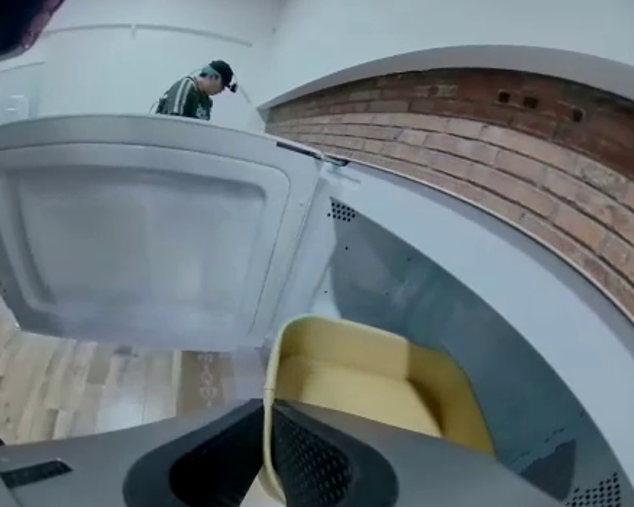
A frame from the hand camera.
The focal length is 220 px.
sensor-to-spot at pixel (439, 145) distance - 62.9 cm
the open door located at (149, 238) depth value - 15.3 cm
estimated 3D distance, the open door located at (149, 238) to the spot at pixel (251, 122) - 257.4 cm
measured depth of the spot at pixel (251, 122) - 221.5 cm
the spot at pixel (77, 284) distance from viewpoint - 13.6 cm
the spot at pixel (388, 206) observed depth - 13.9 cm
